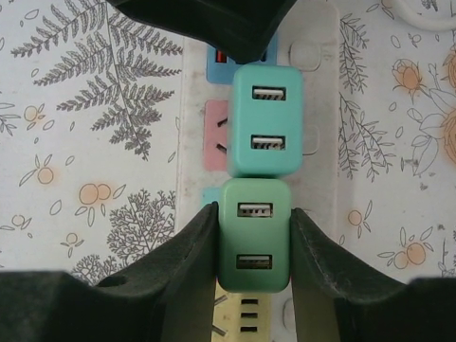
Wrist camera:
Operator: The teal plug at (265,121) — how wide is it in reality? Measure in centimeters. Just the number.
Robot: 2.6
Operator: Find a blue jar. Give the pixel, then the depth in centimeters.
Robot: not in frame
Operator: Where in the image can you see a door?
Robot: not visible
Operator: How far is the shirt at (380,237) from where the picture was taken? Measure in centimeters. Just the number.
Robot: can't see any shirt
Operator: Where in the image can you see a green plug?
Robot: (254,235)
